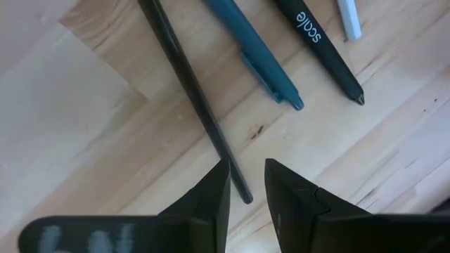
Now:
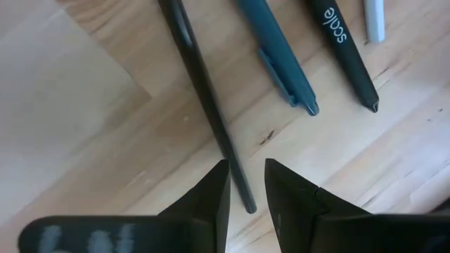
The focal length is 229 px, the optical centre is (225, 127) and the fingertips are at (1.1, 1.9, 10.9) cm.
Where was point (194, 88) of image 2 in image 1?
[185, 90]
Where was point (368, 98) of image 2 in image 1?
[352, 91]
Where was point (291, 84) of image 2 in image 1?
[273, 82]
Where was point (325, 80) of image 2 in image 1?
[309, 77]
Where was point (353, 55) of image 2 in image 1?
[330, 52]
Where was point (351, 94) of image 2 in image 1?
[336, 89]
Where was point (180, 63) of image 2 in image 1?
[170, 69]
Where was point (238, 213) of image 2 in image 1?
[236, 204]
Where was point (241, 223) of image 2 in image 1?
[241, 213]
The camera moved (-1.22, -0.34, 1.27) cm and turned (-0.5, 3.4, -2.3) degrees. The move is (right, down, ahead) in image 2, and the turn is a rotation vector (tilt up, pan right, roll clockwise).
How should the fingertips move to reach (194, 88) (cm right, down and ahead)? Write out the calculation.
Match in image 1: (185, 90)
Lens distortion: small
Corrected for the turn = (185, 90) rotated by (0.5, -3.4, 2.3) degrees = (172, 86)
Parallax in x = 172 − 194 = -22 px
Pixels from centre = 172 − 225 = -53 px
Depth = (focal length × move right − pixels from centre × move ahead) ÷ parallax = (229 × (-1.22) − (-53) × 1.27) ÷ (-22) = (-279.38 − (-67.31)) ÷ (-22) = -212.07 ÷ (-22) = 9.6 cm
Right of the camera = (x − centre x) × depth ÷ focal length = (194 − 225) × 9.6 ÷ 229 = -1.3 cm
Down from the camera = (y − centre y) × depth ÷ focal length = (88 − 127) × 9.6 ÷ 229 = -1.6 cm
Offset = (right, down, depth) − fingertips = (-1.3, -1.6, 9.6) − (1.1, 1.9, 10.9) = (-2.4, -3.5, -1.3) cm
Is that point where the fingertips would close? no
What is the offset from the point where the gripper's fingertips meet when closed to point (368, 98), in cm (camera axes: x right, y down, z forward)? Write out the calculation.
Match in image 1: (352, 91)
Lens distortion: small
Corrected for the turn = (352, 91) rotated by (0.5, -3.4, 2.3) degrees = (336, 95)
Parallax in x = 336 − 368 = -32 px
Pixels from centre = 336 − 225 = 111 px
Depth = (focal length × move right − pixels from centre × move ahead) ÷ parallax = (229 × (-1.22) − 111 × 1.27) ÷ (-32) = (-279.38 − 140.97) ÷ (-32) = -420.35 ÷ (-32) = 13.1 cm
Right of the camera = (x − centre x) × depth ÷ focal length = (368 − 225) × 13.1 ÷ 229 = 8.2 cm
Down from the camera = (y − centre y) × depth ÷ focal length = (98 − 127) × 13.1 ÷ 229 = -1.7 cm
Offset = (right, down, depth) − fingertips = (8.2, -1.7, 13.1) − (1.1, 1.9, 10.9) = (7.1, -3.6, 2.2) cm
Is that point where the fingertips would close? no
